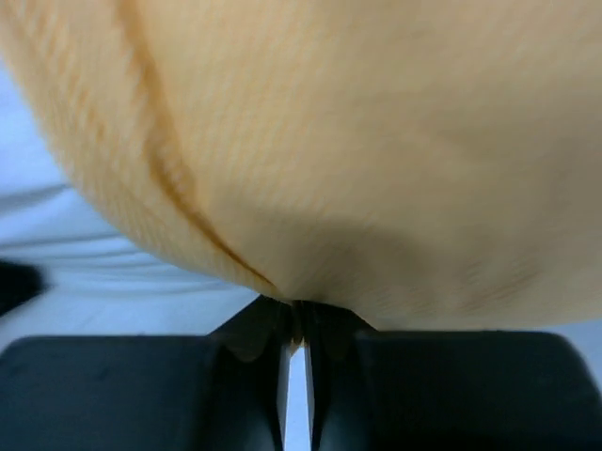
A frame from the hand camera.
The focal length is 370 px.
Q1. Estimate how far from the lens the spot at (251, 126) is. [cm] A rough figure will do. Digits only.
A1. 10

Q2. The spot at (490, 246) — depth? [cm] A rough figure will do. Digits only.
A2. 12

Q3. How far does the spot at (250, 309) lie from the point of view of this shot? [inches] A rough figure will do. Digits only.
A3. 4

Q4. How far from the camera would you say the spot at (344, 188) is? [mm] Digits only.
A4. 103

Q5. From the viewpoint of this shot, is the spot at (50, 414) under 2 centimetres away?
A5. no

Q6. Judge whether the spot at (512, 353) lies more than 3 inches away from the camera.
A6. no

